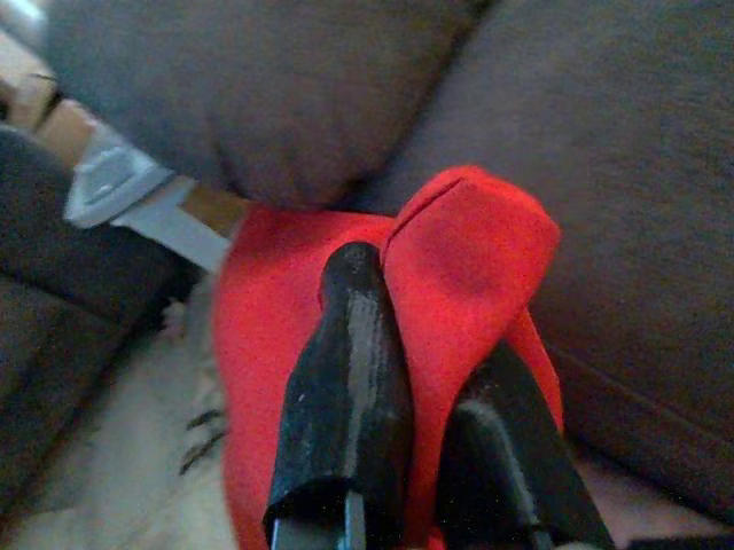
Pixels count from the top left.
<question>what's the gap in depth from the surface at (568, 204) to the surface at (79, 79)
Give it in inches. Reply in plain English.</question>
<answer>The range offset of the surface at (79, 79) beyond the surface at (568, 204) is 3.1 inches.</answer>
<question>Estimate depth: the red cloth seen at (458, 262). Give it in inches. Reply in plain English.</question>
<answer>The camera sees the red cloth seen at (458, 262) at a depth of 2.6 inches.</answer>
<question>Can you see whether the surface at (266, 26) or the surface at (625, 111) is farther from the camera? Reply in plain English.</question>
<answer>Between the surface at (266, 26) and the surface at (625, 111), the more distant from the lens is the surface at (266, 26).</answer>
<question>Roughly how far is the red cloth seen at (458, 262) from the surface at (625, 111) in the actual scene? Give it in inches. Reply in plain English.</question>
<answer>The 3D distance between the red cloth seen at (458, 262) and the surface at (625, 111) comes to 5.7 inches.</answer>
